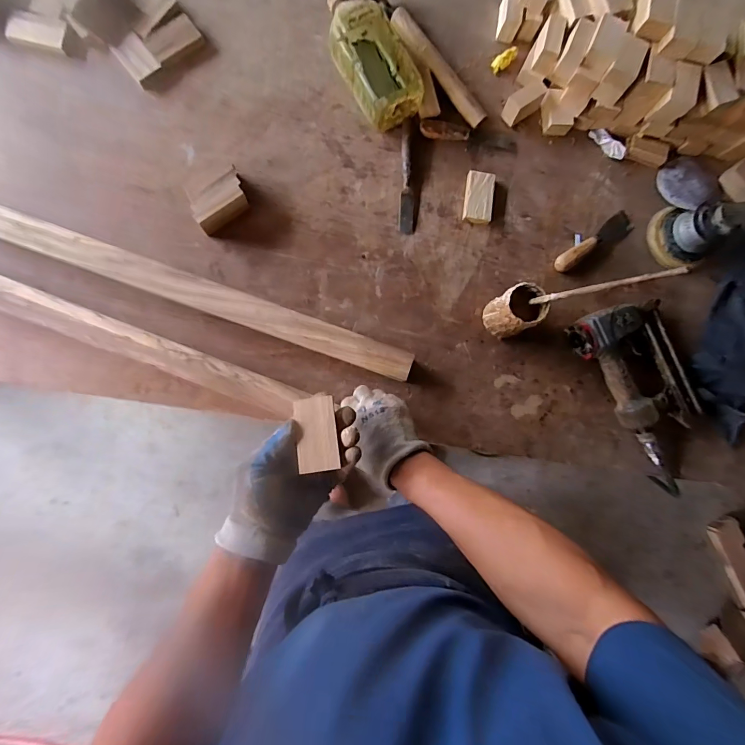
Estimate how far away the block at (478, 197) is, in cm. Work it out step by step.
Opposite edges: (481, 171), (475, 224)
Physical size ~ 8.9 cm
Size in pixels = sqrt((481 - 475)**2 + (224 - 171)**2) = 53 px
Focal length ~ 390 px
Distance = focal length * physical size / size in pixels = 390 * 8.9 / 53 = 65.5 cm
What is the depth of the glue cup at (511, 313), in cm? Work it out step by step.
Opposite edges: (482, 323), (543, 293)
Physical size ~ 10.7 cm
Size in pixels = sqrt((543 - 482)**2 + (323 - 293)**2) = 68 px
Distance = focal length * physical size / size in pixels = 390 * 10.7 / 68 = 61.4 cm
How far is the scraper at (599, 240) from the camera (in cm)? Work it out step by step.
Opposite edges: (556, 272), (629, 218)
Physical size ~ 15.6 cm
Size in pixels = sqrt((629 - 556)**2 + (272 - 218)**2) = 91 px
Distance = focal length * physical size / size in pixels = 390 * 15.6 / 91 = 66.9 cm
